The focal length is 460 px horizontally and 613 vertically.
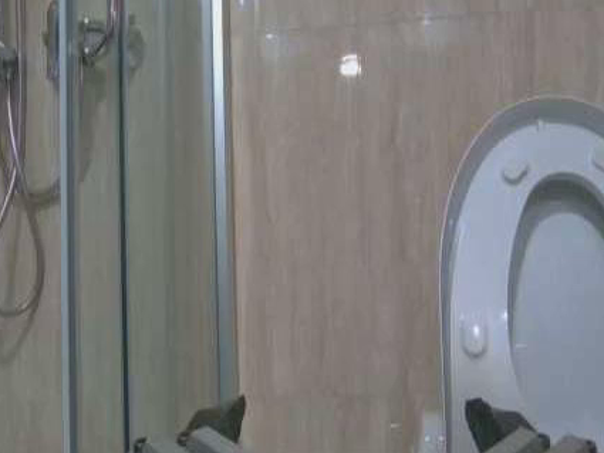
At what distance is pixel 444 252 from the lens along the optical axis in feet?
2.14

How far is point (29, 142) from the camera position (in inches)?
44.46

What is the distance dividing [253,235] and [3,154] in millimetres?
604

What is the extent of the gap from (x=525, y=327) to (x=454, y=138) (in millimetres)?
417

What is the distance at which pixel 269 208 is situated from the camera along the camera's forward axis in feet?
3.42

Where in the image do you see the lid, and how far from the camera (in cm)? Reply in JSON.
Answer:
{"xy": [583, 333], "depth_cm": 62.8}

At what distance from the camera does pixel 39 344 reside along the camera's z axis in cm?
107.8

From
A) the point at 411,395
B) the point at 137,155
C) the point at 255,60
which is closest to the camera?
the point at 137,155

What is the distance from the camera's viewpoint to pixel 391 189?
99.1cm

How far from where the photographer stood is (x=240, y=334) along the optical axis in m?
1.04

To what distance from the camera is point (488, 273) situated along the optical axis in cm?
63.1

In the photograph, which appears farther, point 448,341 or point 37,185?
point 37,185

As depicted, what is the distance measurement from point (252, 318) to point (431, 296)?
15.61 inches

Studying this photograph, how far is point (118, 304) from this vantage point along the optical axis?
2.113ft

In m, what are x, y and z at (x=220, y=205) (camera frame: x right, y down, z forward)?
(-0.176, -0.034, 1.024)

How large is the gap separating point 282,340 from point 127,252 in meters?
0.43

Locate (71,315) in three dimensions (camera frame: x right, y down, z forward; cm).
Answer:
(-29.1, 8.6, 59.9)
